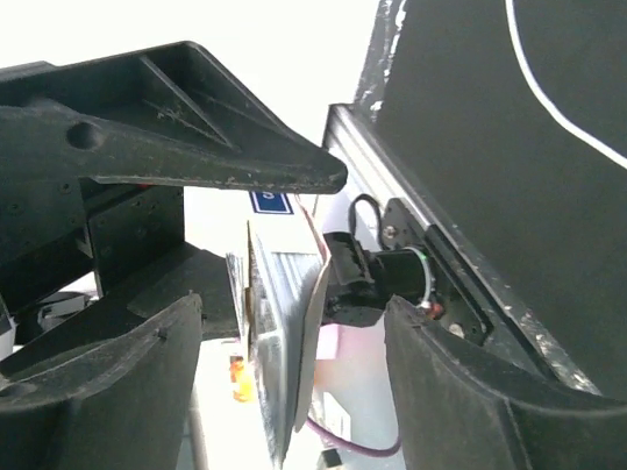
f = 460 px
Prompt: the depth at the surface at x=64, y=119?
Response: Approximately 12.0 centimeters.

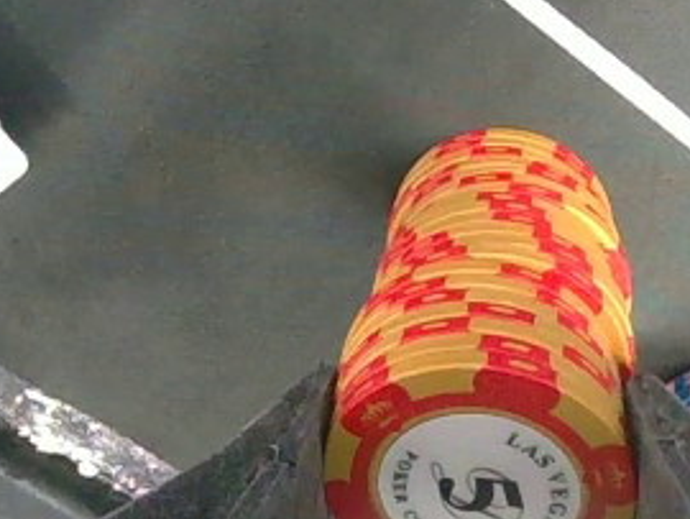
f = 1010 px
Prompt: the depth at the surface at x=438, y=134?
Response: Approximately 17.4 centimeters.

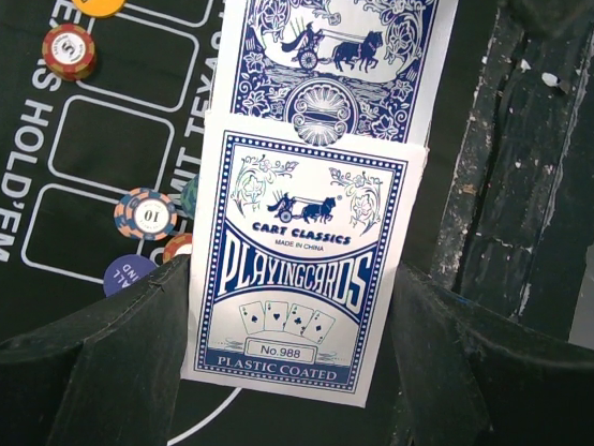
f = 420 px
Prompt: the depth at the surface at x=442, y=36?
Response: Approximately 11.6 centimeters.

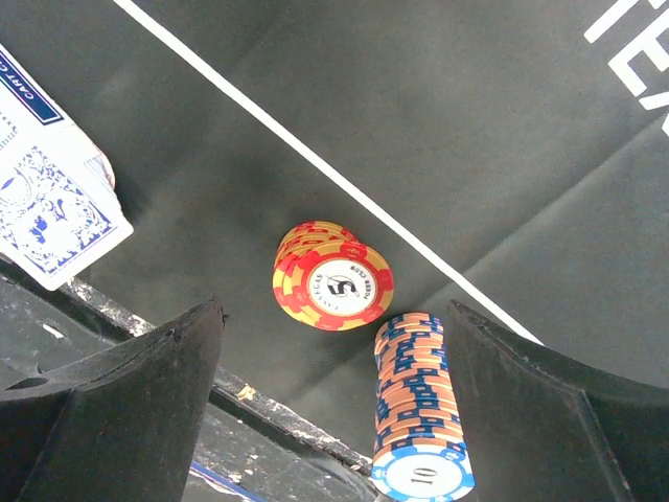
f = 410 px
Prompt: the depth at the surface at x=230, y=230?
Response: Approximately 18.6 centimeters.

